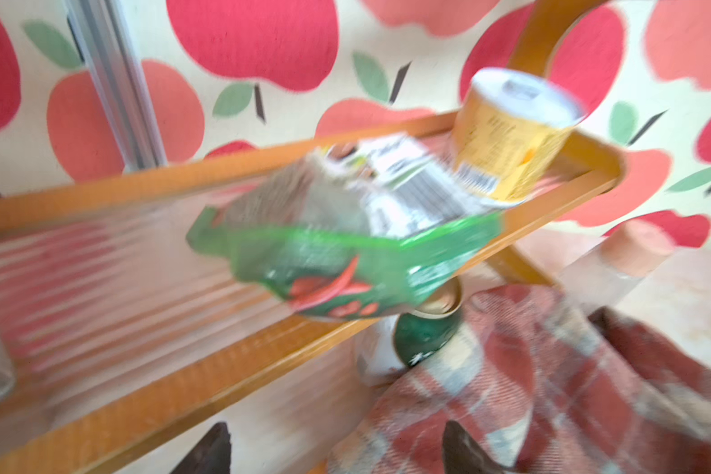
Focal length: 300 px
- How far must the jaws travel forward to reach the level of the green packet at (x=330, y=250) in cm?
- 1.8 cm
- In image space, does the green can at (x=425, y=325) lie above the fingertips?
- Yes
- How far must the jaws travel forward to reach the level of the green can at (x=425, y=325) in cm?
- 8.8 cm
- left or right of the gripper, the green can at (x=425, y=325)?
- Right
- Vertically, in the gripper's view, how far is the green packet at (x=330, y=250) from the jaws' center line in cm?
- 5.1 cm up
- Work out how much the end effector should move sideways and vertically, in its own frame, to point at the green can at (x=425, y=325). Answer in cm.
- 5.4 cm right, 2.8 cm down
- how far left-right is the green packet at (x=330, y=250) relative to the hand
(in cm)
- 0.2 cm left
